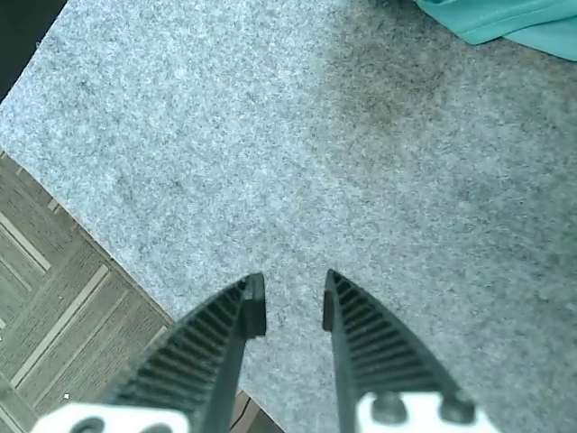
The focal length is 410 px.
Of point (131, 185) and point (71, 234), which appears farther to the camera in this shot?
point (71, 234)

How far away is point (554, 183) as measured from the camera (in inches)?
9.58

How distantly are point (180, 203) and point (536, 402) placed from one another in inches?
10.41

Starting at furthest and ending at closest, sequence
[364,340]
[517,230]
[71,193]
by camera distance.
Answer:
1. [71,193]
2. [517,230]
3. [364,340]

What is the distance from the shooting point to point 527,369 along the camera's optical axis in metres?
0.249

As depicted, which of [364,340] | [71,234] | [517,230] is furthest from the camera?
[71,234]

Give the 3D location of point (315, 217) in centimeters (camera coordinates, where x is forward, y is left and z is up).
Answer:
(27.5, -1.9, -0.1)

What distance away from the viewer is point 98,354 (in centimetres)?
104.1

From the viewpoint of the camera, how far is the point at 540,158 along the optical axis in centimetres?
24.5

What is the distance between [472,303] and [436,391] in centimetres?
19.7

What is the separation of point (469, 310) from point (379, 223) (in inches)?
3.05

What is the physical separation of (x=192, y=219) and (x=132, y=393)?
0.218 meters

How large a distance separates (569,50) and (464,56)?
5.5 centimetres

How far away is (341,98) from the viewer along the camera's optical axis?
10.58 inches

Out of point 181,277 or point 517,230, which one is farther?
point 181,277

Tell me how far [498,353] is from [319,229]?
0.134 meters

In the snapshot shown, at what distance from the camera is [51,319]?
1064 millimetres

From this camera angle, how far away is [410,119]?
260mm

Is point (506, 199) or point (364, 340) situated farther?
point (506, 199)

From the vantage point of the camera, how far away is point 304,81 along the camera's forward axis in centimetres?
27.3

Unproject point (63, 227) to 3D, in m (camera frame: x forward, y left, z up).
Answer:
(1.052, 0.575, -0.028)

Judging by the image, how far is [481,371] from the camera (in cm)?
25.5

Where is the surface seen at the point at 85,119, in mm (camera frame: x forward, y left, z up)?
(309, 152, 74)
